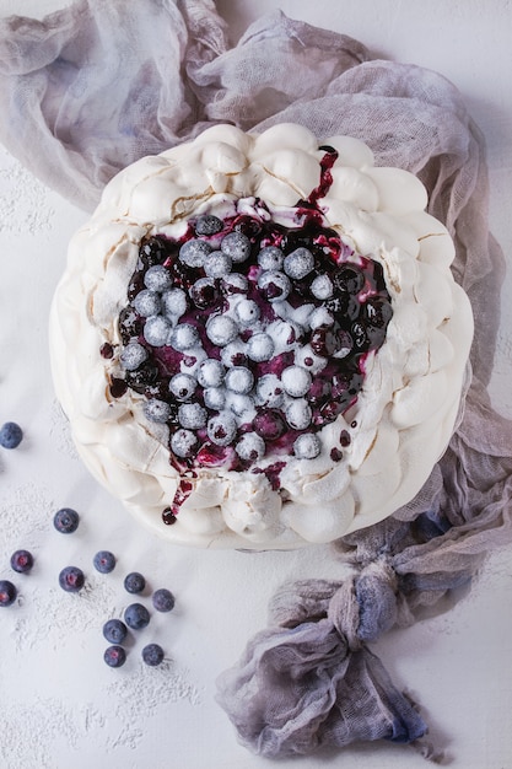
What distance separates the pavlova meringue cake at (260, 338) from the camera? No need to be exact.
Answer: 90 centimeters.
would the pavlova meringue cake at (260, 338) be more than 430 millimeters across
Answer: Nope.
